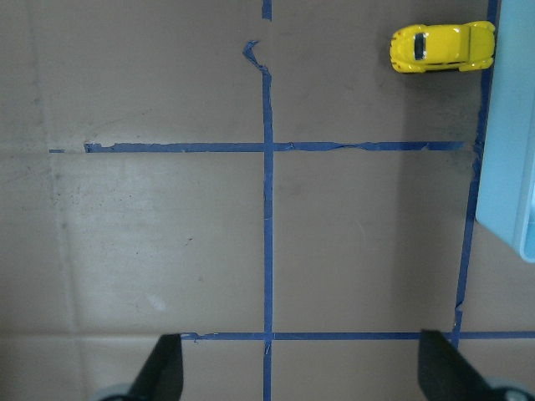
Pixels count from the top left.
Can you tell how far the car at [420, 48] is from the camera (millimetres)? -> I'd estimate 384 mm.
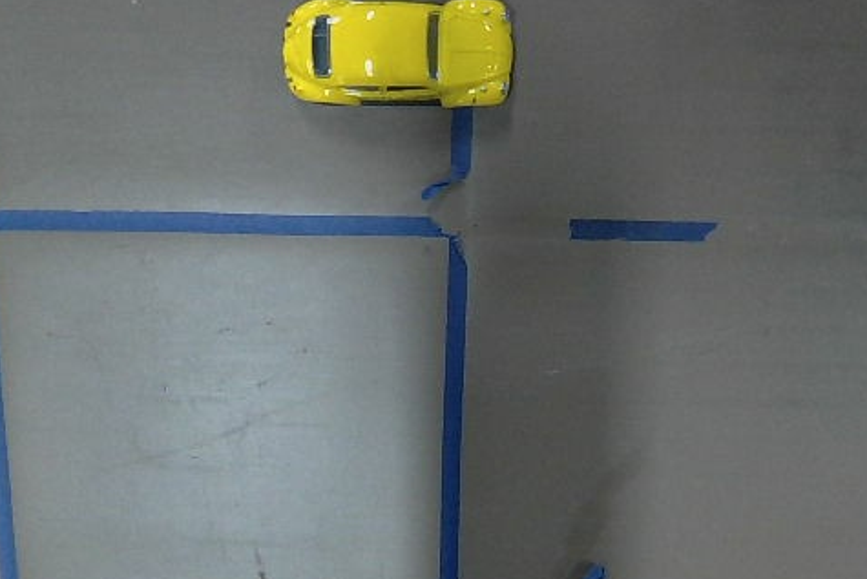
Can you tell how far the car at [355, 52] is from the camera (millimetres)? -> I'd estimate 375 mm.
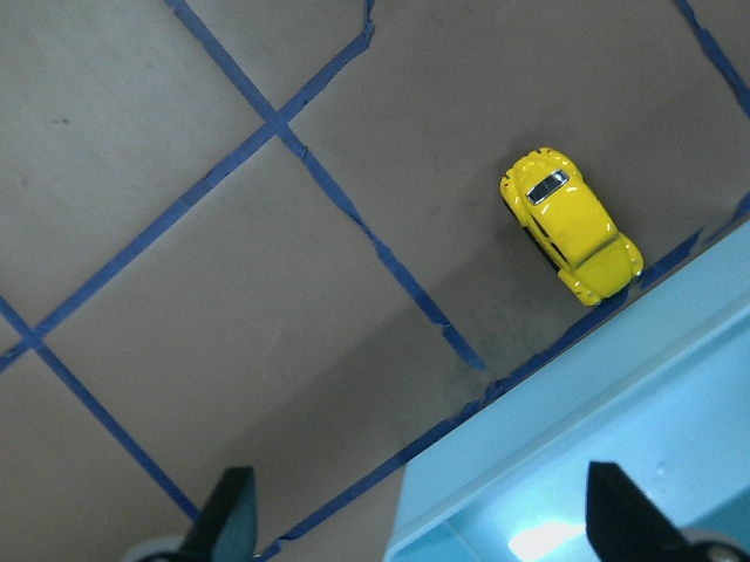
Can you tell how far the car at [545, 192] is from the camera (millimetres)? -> I'd estimate 327 mm.
